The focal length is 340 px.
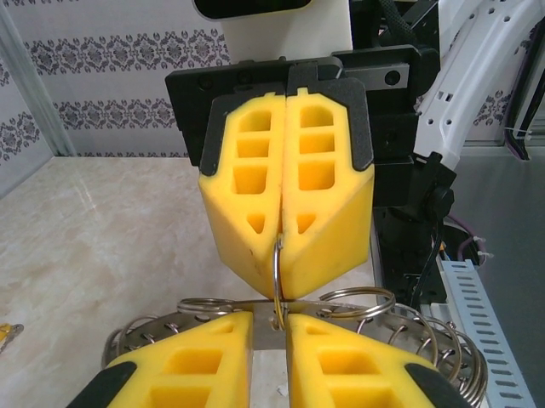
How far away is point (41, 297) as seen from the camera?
0.454 metres

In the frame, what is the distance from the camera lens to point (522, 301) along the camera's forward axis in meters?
0.389

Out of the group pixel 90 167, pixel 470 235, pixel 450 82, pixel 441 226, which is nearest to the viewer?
pixel 450 82

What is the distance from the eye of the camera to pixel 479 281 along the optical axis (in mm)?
415

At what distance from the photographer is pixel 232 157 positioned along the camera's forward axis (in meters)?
0.101

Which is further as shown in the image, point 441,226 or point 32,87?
point 32,87

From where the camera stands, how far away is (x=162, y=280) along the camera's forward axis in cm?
46.2

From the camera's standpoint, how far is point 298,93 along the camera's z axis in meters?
0.113

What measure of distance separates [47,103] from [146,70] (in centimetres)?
27.9

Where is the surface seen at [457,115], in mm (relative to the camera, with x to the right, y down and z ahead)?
(203, -97, 352)

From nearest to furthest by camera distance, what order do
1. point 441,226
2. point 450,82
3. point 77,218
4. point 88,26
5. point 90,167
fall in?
point 450,82 → point 441,226 → point 77,218 → point 88,26 → point 90,167

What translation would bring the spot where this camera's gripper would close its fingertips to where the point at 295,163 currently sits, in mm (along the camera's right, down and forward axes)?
(7, -47, 1)

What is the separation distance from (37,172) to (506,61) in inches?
33.85

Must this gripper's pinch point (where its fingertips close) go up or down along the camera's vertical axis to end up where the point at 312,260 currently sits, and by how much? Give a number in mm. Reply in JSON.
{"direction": "up", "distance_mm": 20}

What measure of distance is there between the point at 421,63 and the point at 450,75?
0.907 ft

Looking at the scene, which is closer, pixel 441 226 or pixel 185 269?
pixel 441 226

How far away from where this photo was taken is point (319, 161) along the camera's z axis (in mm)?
95

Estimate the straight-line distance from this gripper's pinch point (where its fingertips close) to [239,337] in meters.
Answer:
0.020

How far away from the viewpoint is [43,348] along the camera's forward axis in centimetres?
39.2

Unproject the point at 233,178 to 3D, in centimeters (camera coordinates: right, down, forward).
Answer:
(-1.0, -0.8, 9.9)

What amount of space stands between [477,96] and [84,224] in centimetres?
59.9

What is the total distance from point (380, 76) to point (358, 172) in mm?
63

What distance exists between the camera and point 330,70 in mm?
120

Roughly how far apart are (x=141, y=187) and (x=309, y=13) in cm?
58.5

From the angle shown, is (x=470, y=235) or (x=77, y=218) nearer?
(x=470, y=235)

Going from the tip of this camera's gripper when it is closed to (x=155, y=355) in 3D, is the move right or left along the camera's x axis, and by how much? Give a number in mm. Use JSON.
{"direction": "left", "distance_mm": 24}

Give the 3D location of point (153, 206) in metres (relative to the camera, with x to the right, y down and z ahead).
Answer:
(-0.203, -0.001, 0.600)
